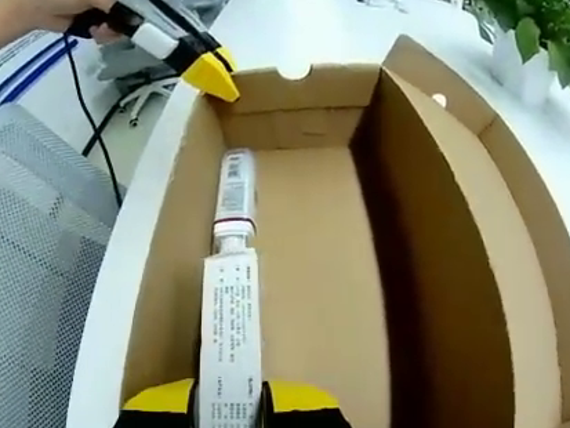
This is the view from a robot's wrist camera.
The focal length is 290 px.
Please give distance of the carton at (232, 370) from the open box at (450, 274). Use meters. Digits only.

0.120

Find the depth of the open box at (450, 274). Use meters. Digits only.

0.137

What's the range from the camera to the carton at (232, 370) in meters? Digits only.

0.105

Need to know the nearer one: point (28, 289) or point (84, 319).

point (28, 289)

